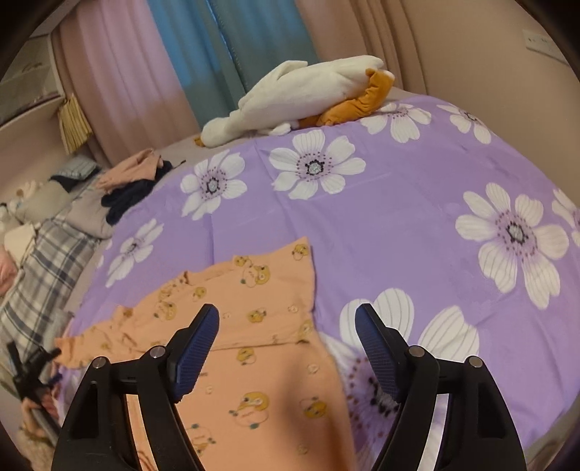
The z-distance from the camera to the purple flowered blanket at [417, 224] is 310 mm.
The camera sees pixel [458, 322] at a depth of 189 mm.
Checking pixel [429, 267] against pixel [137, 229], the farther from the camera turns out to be pixel [137, 229].
